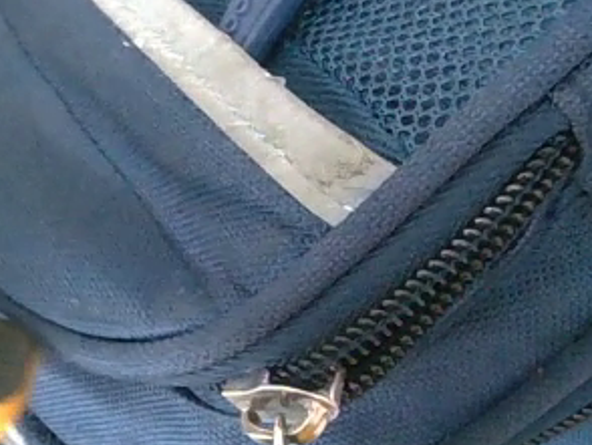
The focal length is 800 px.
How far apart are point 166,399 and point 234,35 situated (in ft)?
0.172

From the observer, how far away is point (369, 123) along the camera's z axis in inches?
3.60

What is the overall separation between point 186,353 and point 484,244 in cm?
3.6

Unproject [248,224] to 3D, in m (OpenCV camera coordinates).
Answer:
(-0.006, 0.000, 0.094)

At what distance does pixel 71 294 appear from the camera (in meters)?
0.111

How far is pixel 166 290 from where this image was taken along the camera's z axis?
99 mm

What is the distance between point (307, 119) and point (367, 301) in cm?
2.2

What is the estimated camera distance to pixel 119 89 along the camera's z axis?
0.378 ft

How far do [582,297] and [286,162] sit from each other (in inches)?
1.60

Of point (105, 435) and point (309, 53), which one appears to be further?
point (105, 435)

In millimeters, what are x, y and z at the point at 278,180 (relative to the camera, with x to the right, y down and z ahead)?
(-2, -5, 92)

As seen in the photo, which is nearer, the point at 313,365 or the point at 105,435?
the point at 313,365

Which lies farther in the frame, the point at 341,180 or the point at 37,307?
the point at 37,307

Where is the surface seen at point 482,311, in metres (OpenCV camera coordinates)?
(0.023, 0.011, 0.100)

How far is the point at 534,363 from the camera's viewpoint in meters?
0.103

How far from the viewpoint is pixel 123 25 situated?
0.119 meters

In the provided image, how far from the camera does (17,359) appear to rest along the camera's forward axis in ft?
0.347

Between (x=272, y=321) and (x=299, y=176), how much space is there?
0.055 ft

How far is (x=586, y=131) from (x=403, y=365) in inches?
1.48

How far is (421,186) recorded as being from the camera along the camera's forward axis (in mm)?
82

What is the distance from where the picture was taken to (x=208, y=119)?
0.101 m
